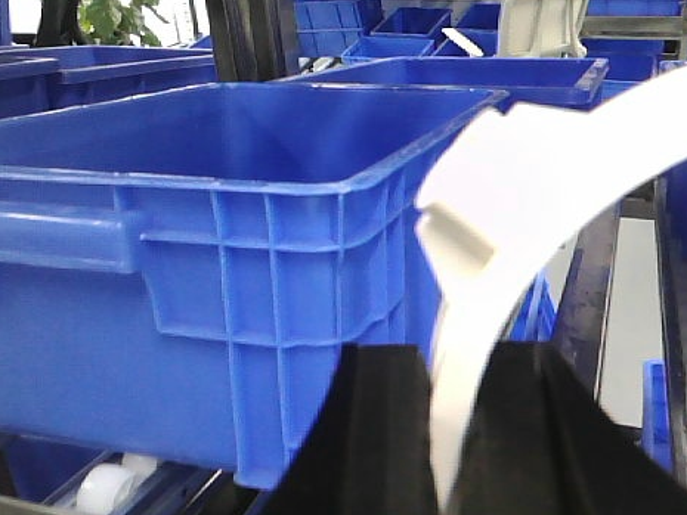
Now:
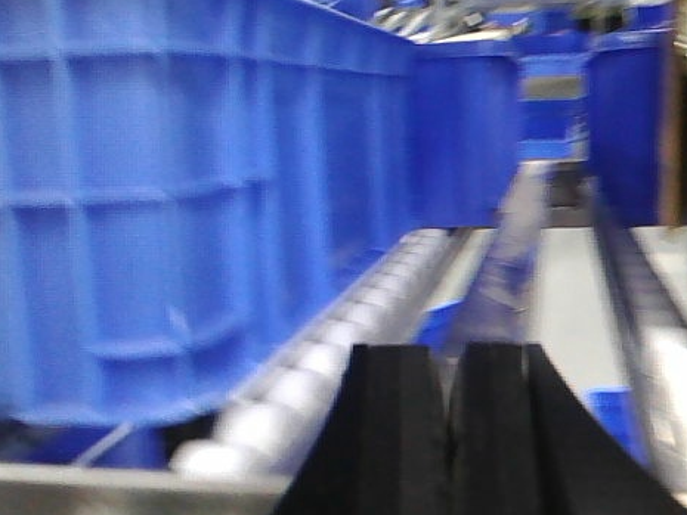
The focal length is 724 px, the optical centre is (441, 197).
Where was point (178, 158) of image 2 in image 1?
[345, 312]
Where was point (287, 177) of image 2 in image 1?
[409, 284]
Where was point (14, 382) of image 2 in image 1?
[229, 452]
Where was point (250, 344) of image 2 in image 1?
hidden
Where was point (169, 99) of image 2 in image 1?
[343, 275]
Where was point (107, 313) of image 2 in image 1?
[294, 414]
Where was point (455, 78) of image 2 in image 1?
hidden
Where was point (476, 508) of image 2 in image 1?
on the gripper
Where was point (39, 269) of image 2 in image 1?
[250, 382]
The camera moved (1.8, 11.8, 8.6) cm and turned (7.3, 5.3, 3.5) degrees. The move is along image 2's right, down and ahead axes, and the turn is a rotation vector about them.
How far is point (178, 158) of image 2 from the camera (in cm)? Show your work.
Match in image 1: (345, 312)
Lens distortion: small
Corrected for the turn = (345, 312) rotated by (-7.3, -5.3, -3.5) degrees = (282, 420)
Disparity in y = 420 - 158 = 262 px
Pixels from centre = 420 - 197 = 223 px
Depth = (focal length · move down - pixels from centre · move ahead) / disparity = (724 · 11.8 - 223 · 8.6) / 262 = (8543.2 - 1917.8) / 262 = 6625.4 / 262 = 25.3 cm
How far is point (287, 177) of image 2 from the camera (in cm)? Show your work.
Match in image 1: (409, 284)
Lens distortion: small
Corrected for the turn = (409, 284) rotated by (-7.3, -5.3, -3.5) degrees = (348, 385)
Disparity in y = 385 - 177 = 208 px
Pixels from centre = 385 - 197 = 188 px
Depth = (focal length · move down - pixels from centre · move ahead) / disparity = (724 · 11.8 - 188 · 8.6) / 208 = (8543.2 - 1616.8) / 208 = 6926.4 / 208 = 33.3 cm
